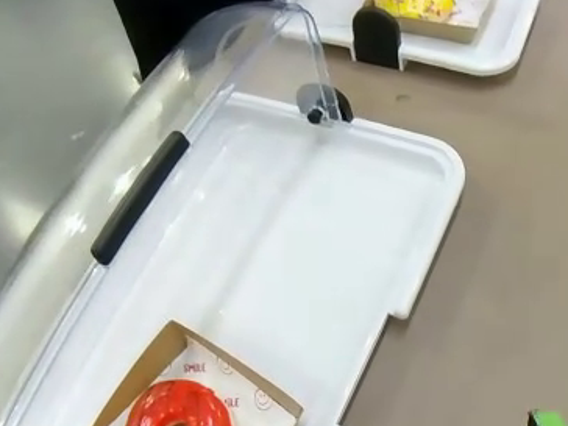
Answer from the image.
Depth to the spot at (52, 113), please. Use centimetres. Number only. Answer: 223.0
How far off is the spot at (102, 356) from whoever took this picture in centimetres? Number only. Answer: 49.9
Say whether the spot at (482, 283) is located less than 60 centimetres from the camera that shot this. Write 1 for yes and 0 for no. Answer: 1
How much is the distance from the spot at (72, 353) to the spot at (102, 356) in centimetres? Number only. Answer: 3.5
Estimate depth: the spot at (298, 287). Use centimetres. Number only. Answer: 49.2
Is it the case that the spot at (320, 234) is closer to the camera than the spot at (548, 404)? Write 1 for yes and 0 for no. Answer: 0
